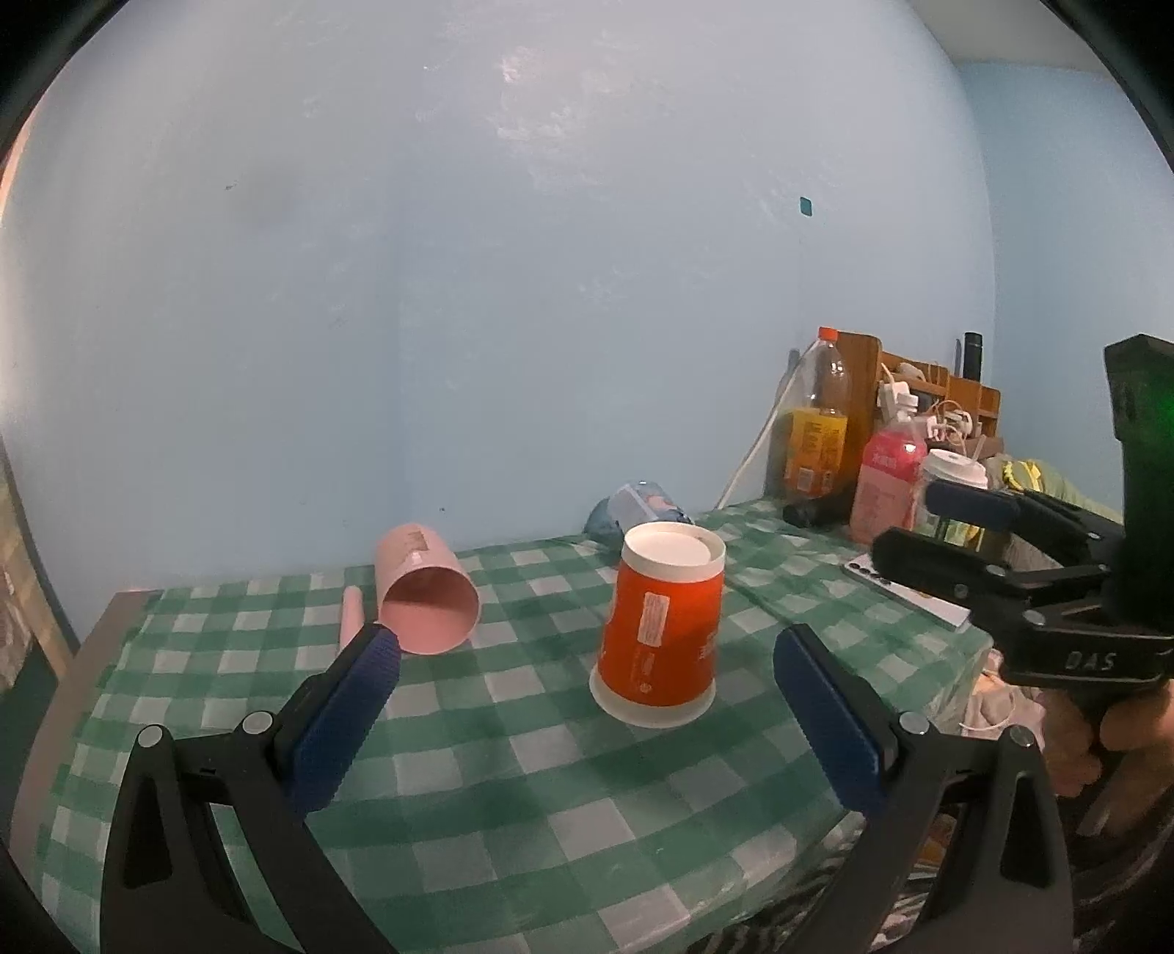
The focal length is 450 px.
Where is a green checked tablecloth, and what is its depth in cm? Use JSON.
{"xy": [514, 793], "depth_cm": 19.5}
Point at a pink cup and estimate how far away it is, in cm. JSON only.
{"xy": [426, 599], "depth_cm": 35.2}
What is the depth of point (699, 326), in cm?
52.1
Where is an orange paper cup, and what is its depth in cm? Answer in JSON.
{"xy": [661, 624], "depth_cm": 22.6}
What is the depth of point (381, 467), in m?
0.407
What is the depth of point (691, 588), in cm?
22.2
